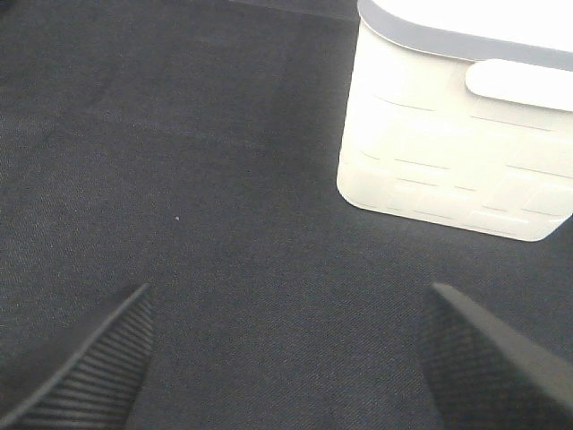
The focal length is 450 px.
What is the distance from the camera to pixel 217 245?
41.4cm

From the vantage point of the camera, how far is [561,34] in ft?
0.891

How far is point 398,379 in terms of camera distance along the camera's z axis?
1.145 feet

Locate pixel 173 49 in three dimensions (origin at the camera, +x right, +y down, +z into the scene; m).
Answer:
(-0.152, -0.200, 0.603)

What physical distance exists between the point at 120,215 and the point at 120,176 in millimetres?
50

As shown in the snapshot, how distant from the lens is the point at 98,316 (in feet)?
0.313

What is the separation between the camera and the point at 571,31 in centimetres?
27.4

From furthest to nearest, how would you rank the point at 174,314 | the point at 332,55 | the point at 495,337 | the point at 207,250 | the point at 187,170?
1. the point at 332,55
2. the point at 187,170
3. the point at 207,250
4. the point at 174,314
5. the point at 495,337

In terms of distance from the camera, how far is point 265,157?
49.0 centimetres

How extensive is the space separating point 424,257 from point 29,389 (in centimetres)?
39.0

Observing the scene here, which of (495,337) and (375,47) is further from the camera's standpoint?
(375,47)

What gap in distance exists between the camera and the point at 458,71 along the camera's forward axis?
291 millimetres

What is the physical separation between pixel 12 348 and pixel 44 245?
93 millimetres

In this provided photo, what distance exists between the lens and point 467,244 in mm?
435

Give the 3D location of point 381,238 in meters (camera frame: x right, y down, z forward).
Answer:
(0.092, 0.038, 0.432)

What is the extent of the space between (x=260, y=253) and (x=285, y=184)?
89 millimetres

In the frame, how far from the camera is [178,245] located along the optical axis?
411 millimetres

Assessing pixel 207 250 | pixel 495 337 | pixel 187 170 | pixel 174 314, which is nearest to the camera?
pixel 495 337

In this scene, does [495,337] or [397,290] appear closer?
[495,337]

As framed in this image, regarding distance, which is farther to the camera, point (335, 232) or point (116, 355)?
point (335, 232)

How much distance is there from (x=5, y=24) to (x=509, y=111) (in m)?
0.637

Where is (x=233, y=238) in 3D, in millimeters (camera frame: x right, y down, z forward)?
(-50, 37, 421)

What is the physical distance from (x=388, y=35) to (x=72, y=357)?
26.4 cm
